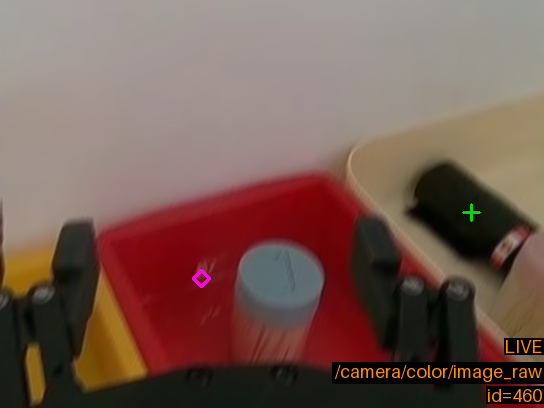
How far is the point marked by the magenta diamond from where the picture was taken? around 45.6 centimetres
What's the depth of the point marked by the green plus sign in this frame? around 51.8 centimetres
